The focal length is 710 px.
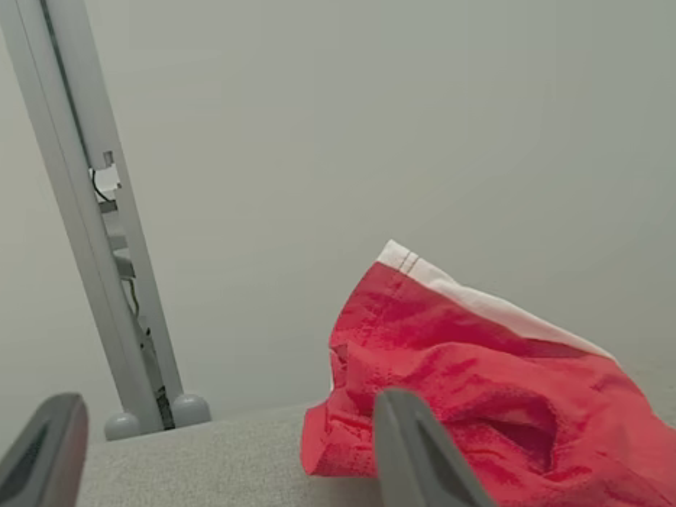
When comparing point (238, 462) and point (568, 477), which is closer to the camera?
point (568, 477)

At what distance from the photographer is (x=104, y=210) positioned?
65.2 centimetres

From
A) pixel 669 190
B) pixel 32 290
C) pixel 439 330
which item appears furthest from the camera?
pixel 669 190

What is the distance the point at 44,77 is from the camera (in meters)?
0.602

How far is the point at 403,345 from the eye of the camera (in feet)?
1.169

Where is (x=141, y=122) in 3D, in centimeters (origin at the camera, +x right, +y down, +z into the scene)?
(-17.6, -11.8, 63.2)

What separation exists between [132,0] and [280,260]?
0.269 meters

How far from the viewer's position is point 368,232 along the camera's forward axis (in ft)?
2.304

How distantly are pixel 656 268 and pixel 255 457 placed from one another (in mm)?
531

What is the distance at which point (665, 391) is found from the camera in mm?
413

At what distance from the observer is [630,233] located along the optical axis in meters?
0.748

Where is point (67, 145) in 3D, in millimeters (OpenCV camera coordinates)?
(-243, -98, 623)

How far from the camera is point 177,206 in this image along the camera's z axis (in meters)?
0.661

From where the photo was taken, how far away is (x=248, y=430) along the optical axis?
0.411m

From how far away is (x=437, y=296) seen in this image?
358 mm

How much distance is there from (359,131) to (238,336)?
0.232m

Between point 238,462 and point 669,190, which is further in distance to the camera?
point 669,190

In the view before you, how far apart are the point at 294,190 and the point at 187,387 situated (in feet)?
0.762

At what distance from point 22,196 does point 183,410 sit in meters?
0.270

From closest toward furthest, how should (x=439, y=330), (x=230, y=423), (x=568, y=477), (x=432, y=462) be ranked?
(x=432, y=462) → (x=568, y=477) → (x=439, y=330) → (x=230, y=423)

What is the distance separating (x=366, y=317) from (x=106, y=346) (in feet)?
1.351

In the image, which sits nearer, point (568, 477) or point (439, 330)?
point (568, 477)

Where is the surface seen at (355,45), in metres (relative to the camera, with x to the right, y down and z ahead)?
(0.013, -0.180, 0.643)
